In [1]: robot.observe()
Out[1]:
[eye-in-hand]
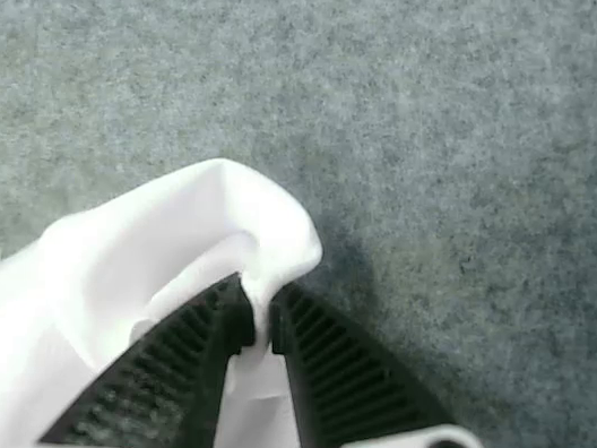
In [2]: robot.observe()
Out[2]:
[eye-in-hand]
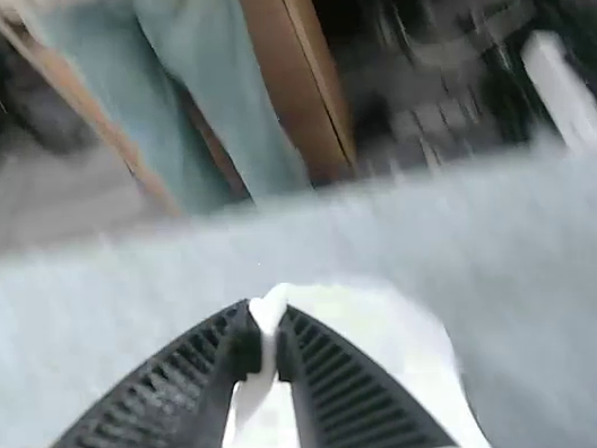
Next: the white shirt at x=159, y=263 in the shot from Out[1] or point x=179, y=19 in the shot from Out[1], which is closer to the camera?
white shirt at x=159, y=263 in the shot from Out[1]

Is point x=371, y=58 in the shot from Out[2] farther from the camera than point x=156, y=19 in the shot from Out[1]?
Yes.

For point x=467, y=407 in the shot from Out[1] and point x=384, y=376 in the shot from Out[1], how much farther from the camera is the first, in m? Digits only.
0.032

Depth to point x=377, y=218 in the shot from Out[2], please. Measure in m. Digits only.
0.343

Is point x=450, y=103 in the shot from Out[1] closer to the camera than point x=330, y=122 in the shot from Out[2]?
Yes.

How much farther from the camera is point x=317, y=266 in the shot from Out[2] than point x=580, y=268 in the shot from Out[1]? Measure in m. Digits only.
0.211

